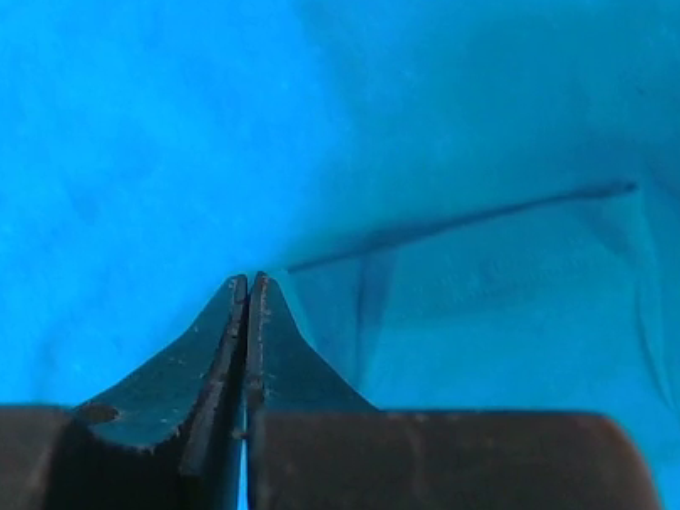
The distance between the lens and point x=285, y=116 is 7.2 inches.
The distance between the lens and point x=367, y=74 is 7.1 inches.
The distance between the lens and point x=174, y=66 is 6.9 inches.
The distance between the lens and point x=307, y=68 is 7.1 inches.
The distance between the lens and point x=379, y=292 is 7.7 inches.
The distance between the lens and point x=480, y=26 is 7.1 inches.
